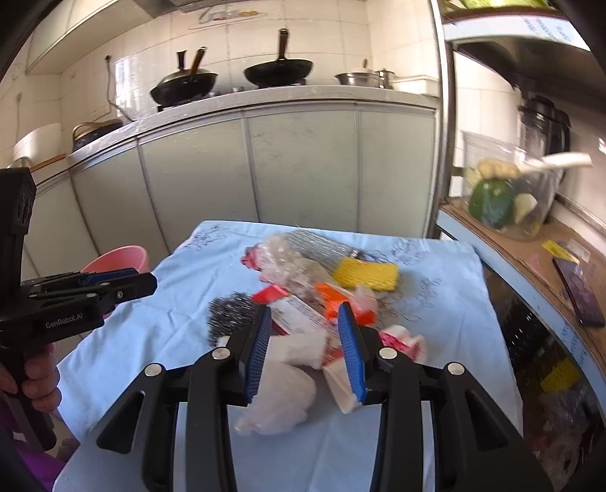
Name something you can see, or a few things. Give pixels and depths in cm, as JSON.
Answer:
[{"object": "yellow sponge", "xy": [366, 275], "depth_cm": 26.9}]

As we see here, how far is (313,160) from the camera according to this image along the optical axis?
781mm

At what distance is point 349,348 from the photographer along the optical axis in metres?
0.093

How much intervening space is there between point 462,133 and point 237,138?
0.649 meters

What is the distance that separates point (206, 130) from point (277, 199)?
1.181 ft

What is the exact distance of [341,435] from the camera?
0.468 feet

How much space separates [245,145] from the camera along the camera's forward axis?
705mm

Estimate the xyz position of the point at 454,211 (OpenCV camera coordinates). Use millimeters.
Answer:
(291, -75, 377)

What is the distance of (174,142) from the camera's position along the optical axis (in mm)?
637

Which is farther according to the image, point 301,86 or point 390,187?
point 390,187

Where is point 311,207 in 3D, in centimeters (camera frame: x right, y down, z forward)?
(3.2, -16.1, 87.5)

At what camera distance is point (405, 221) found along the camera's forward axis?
1.005 m

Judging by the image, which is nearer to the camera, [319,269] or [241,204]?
[319,269]

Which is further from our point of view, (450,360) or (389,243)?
(389,243)

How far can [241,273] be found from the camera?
1.093 ft

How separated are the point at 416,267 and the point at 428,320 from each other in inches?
3.62

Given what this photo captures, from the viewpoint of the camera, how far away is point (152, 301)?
28.6 cm

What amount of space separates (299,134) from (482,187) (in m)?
0.600
